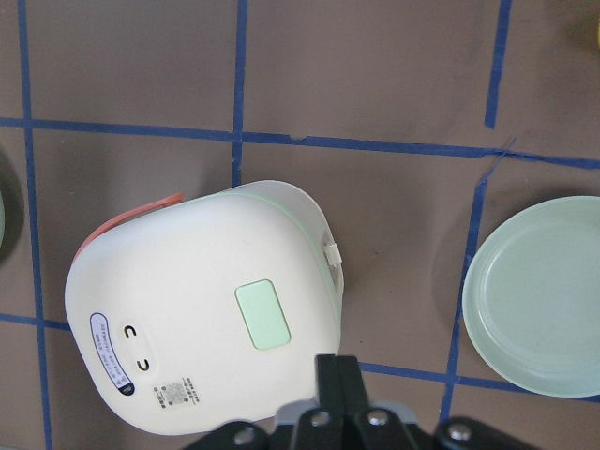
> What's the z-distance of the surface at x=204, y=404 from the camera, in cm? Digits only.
29.9
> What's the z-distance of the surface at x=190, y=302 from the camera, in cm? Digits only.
28.4
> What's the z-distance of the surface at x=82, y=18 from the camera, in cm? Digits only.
44.3
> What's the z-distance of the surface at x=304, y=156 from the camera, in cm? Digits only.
43.9
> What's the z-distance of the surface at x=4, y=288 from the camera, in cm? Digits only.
53.0
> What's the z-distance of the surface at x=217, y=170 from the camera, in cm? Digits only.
45.5
